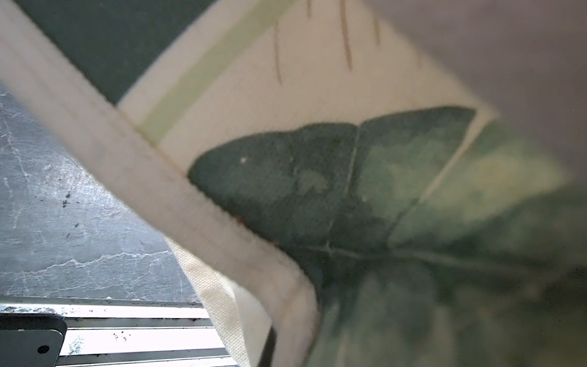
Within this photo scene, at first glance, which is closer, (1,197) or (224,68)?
(224,68)

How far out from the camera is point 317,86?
0.203 ft

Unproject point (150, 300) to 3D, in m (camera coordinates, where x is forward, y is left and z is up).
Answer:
(0.243, 0.112, -0.085)

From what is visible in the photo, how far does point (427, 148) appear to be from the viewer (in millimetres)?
66

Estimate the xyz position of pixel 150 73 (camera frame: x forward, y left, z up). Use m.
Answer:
(0.058, 0.029, 0.021)

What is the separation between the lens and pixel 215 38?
0.058 meters

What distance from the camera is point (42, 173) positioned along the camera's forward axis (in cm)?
18.4

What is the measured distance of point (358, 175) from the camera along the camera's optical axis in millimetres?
67

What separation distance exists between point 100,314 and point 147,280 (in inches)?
1.44

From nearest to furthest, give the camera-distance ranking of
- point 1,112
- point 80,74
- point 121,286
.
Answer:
point 80,74 → point 1,112 → point 121,286

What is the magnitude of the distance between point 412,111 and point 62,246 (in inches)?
9.18

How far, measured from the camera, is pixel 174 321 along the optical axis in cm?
25.9

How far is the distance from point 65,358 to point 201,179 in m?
0.250

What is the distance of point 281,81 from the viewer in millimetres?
61

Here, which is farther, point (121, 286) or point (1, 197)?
point (121, 286)

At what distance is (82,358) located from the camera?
0.235 meters

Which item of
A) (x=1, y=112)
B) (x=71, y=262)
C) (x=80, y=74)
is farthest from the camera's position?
(x=71, y=262)

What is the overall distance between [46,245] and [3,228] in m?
0.024

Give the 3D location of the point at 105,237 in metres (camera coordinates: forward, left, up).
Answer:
(0.212, 0.131, -0.035)

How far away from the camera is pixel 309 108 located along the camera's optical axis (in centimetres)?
6.2

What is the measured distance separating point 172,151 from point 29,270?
0.208 m

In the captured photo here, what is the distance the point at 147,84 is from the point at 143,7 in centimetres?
1.4

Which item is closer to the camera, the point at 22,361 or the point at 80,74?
the point at 80,74
